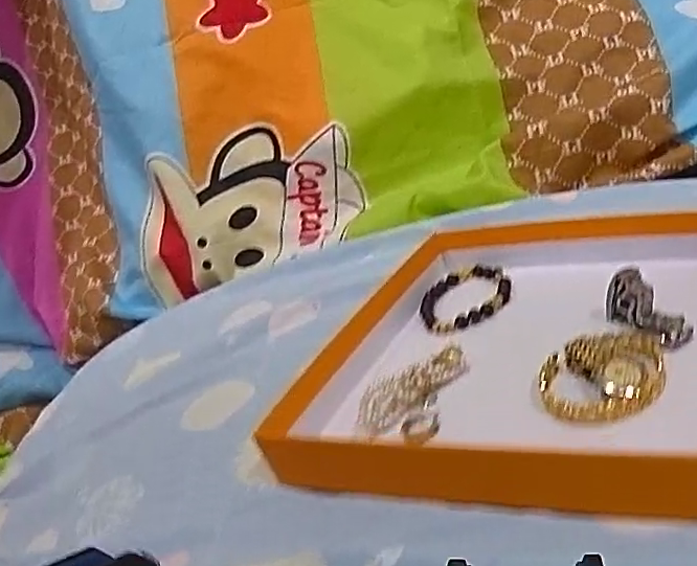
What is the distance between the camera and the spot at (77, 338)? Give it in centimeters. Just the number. 64.2
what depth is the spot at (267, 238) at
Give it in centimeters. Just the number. 58.2
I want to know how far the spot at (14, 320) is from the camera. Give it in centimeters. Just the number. 66.3
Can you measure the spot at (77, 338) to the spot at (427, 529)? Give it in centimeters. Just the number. 52.2
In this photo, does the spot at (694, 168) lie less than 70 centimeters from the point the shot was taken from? Yes.
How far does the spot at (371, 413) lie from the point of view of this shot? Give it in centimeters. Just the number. 30.5
